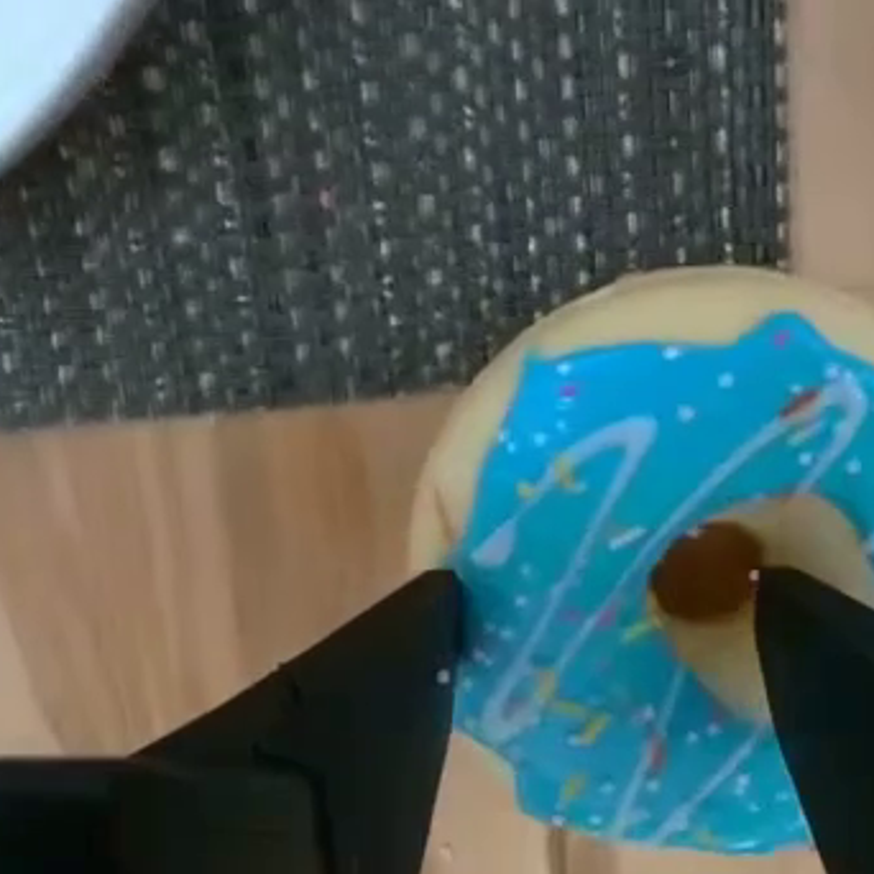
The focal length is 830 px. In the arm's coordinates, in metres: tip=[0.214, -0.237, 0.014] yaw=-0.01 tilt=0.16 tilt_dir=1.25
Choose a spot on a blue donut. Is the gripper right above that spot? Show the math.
Blue donut: pixel (655, 433)
Spot straight below the gripper: (616, 610)
Gap right in the picture ≈ 0.004 m
Gap up in the picture ≈ 0.024 m
Picture right, in the arm's axes = (cos(yaw), sin(yaw)) = (cos(-0.01), sin(-0.01)) = (1.000, -0.010)
Picture up, in the arm's axes = (-sin(yaw), cos(yaw)) = (0.010, 1.000)
Move = gap right × picture right + gap up × picture up = 0.004 × (1.000, -0.010) + 0.024 × (0.010, 1.000) = (0.004, 0.024) m
New position = tip + move = (0.214, -0.237) + (0.004, 0.024) = (0.218, -0.213) m
Length of the move = √(0.004² + 0.024²) = 0.024 m
Lined up (within 0.02 m)? 0.024 ≥ 0.02, so no
